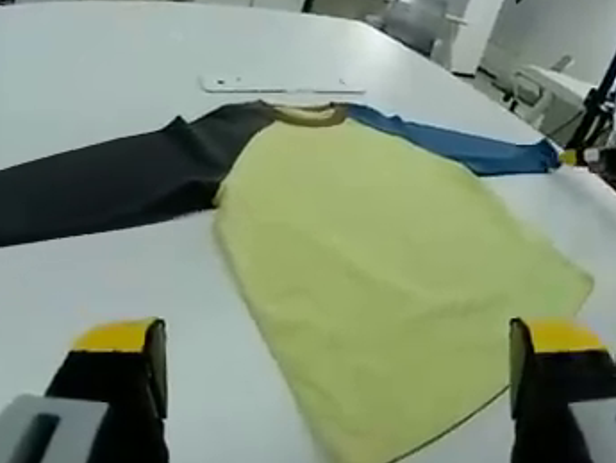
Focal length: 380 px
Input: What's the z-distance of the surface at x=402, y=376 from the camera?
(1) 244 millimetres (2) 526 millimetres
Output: (1) 244 millimetres
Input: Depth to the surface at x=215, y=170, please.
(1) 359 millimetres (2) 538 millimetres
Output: (1) 359 millimetres
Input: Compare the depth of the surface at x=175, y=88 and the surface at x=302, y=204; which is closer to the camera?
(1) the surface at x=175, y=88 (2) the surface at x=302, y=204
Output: (2) the surface at x=302, y=204
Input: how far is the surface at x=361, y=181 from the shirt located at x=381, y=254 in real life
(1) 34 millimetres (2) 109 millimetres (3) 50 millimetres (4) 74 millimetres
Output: (2) 109 millimetres
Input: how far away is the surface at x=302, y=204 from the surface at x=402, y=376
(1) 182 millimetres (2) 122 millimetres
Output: (1) 182 millimetres
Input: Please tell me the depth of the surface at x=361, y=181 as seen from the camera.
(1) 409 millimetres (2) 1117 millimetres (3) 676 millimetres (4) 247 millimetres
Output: (1) 409 millimetres
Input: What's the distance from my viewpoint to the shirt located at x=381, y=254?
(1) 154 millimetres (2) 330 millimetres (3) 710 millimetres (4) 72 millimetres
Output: (2) 330 millimetres
